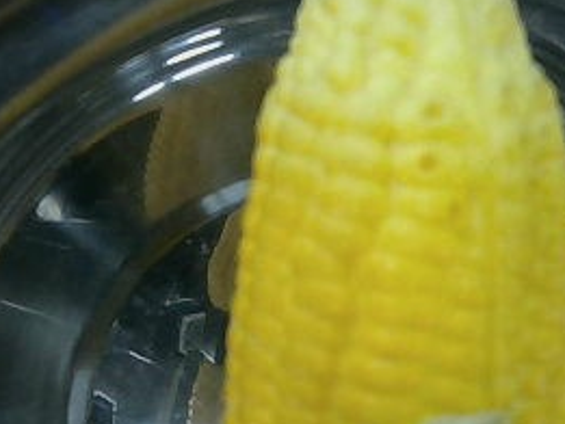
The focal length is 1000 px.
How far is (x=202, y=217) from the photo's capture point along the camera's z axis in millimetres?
246

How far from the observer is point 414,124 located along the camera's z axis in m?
0.11

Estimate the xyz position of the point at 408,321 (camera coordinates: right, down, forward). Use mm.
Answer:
(14, 13, 114)

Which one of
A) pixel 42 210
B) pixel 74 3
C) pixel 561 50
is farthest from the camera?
pixel 42 210

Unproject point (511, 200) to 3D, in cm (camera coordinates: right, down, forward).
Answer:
(2.6, -0.1, 11.4)

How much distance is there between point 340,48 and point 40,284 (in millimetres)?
143

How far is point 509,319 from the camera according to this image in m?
0.12

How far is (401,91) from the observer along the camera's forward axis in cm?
11.2

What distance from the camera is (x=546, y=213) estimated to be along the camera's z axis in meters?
0.12

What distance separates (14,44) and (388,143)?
0.217 feet

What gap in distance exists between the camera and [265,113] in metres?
0.12

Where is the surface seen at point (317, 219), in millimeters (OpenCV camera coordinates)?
(4, 1, 117)

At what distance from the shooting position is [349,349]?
4.58 inches

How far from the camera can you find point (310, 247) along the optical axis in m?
0.12

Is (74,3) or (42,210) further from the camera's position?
(42,210)

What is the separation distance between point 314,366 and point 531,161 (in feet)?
0.11

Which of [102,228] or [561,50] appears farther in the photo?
[102,228]

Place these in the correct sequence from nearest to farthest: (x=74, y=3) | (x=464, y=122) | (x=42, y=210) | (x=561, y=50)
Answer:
(x=464, y=122), (x=74, y=3), (x=561, y=50), (x=42, y=210)

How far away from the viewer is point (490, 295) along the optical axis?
115 mm

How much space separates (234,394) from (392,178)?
0.04m

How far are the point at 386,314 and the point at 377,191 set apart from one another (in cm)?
1.4

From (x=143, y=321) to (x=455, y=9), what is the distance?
158 millimetres

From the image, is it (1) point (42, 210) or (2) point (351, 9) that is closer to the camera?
(2) point (351, 9)
